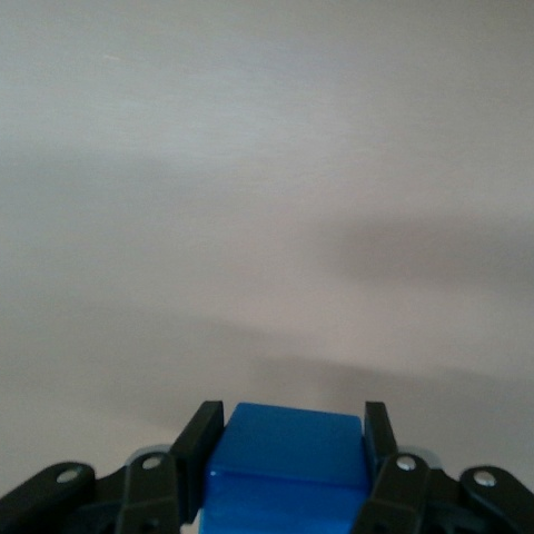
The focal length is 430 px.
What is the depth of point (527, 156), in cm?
18.5
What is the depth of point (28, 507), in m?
0.097
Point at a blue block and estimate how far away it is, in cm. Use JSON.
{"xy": [287, 465], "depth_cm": 12.4}
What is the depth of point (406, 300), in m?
0.204
